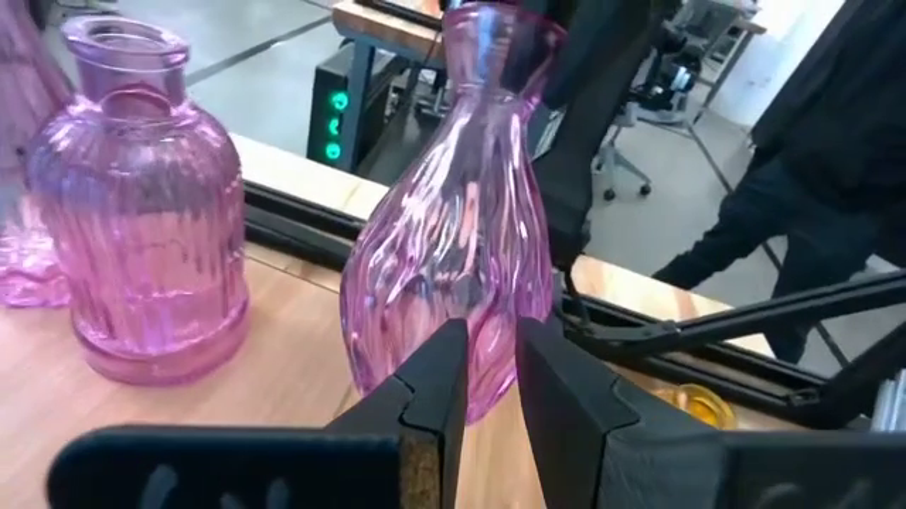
Prompt: The ribbed pink vase at (133, 163) — how far ahead of the fingertips along the approach axis?
Options: 0.8 inches | 1.6 inches | 1.1 inches
Response: 1.6 inches

Prompt: Using the camera on my hand, how far up or down is the ribbed pink vase at (133, 163) from where I point?
Options: up 1.4 inches | down 1.4 inches
Response: up 1.4 inches

Prompt: Please report the left/right offset of the tall pink vase at (450, 255) from the gripper.
Response: Left 0.4 inches

